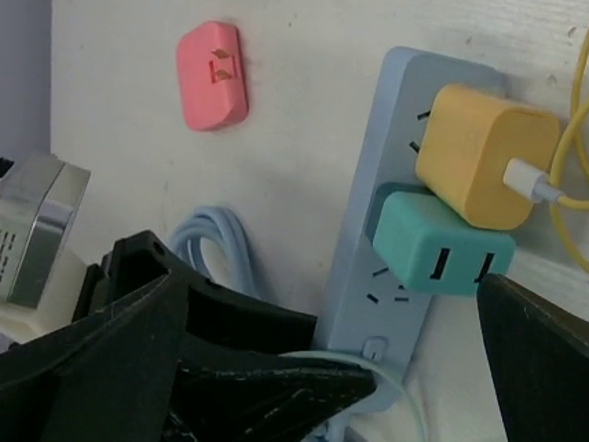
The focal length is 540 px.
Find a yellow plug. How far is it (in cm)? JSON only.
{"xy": [485, 156], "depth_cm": 17.4}
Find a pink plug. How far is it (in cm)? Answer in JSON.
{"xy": [213, 76], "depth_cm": 34.0}
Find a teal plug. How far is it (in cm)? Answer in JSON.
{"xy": [441, 241], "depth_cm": 18.2}
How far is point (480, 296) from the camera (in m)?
0.150
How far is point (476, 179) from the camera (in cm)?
17.7
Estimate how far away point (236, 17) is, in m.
0.343
